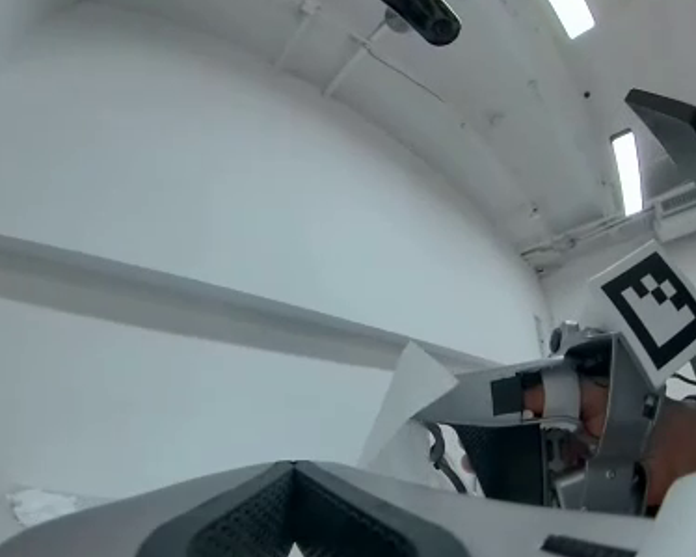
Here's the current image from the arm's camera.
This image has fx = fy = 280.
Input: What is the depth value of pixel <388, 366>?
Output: 145.0cm
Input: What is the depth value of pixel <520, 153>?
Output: 249.1cm
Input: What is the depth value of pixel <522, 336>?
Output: 267.1cm
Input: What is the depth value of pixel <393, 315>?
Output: 138.6cm
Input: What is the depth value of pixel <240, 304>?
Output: 99.4cm
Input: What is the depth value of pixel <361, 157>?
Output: 174.4cm
